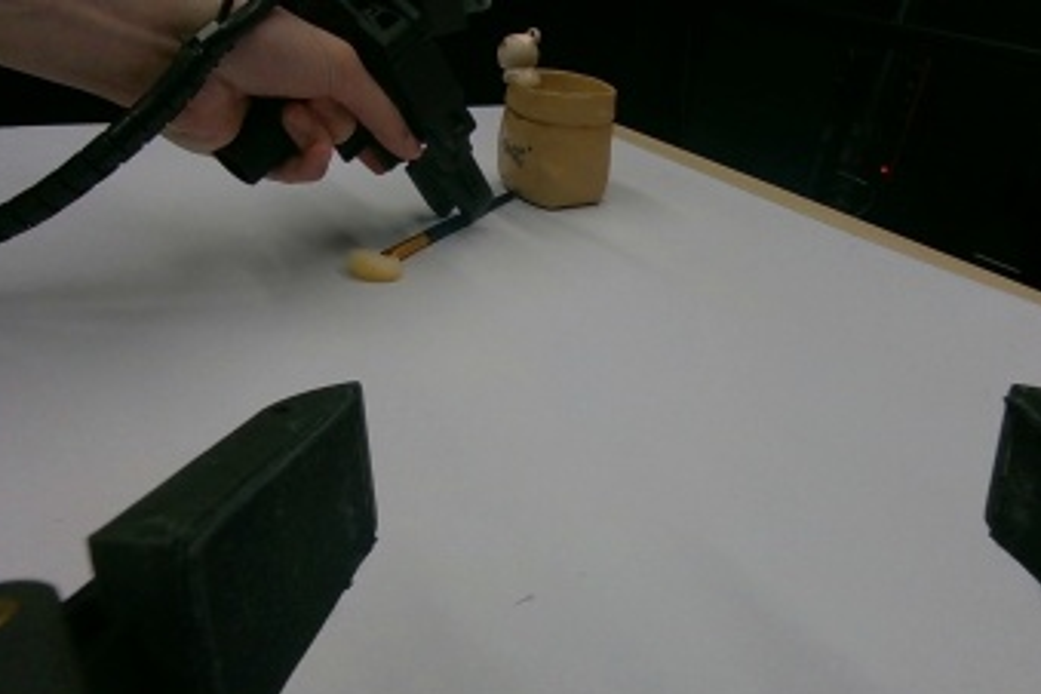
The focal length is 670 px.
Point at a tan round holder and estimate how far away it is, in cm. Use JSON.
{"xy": [557, 118], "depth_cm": 42.4}
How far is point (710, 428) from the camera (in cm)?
27.2
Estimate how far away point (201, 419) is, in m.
0.238
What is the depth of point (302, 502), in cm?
7.3
